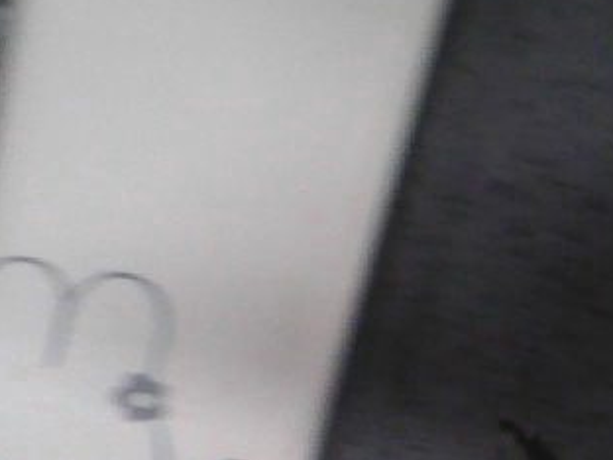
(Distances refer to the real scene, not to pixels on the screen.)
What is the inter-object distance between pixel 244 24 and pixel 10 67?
5.1 centimetres

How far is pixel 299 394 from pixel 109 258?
52mm

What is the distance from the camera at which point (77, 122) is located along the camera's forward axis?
0.216 meters

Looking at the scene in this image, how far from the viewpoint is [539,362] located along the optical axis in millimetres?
219

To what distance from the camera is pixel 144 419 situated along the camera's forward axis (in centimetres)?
21.9

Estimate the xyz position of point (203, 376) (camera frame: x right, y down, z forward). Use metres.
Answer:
(-0.023, 0.033, 0.218)

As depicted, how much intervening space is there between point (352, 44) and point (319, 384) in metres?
0.076

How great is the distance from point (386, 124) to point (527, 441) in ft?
0.248

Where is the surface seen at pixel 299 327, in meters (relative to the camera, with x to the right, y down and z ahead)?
(-0.002, 0.022, 0.217)

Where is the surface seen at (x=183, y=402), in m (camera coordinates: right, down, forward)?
(-0.028, 0.039, 0.218)

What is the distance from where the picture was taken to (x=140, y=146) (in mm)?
216

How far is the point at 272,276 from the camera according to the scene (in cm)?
21.7

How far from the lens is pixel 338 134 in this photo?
0.706ft

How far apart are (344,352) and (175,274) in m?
0.042

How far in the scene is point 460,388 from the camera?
0.219 metres

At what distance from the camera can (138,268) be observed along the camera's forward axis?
21.7 cm

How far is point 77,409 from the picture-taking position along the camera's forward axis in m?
0.219

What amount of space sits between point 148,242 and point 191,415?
4.0 cm
